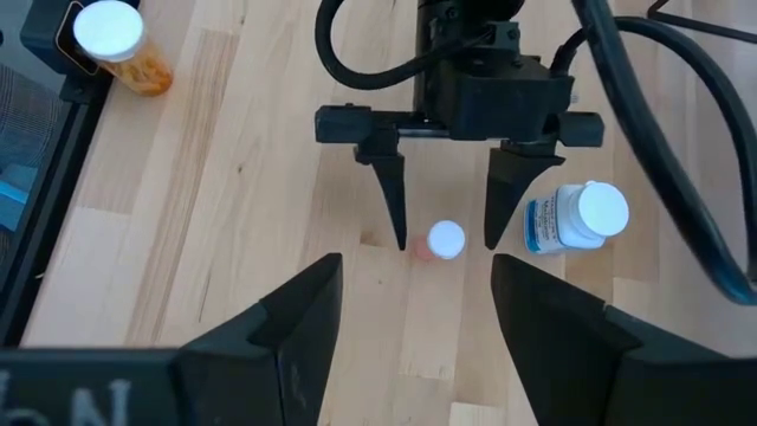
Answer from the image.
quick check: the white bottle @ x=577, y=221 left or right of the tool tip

Easy: right.

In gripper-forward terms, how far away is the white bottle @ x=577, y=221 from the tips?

15.5 cm along the approach axis.

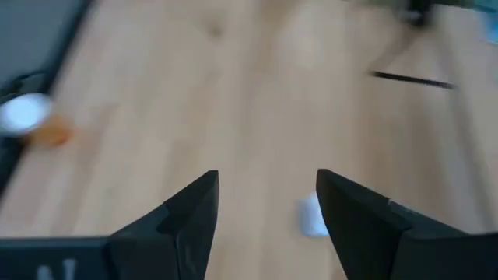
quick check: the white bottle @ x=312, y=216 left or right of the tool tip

Easy: right.

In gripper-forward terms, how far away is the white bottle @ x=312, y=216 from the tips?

14.1 cm along the approach axis.

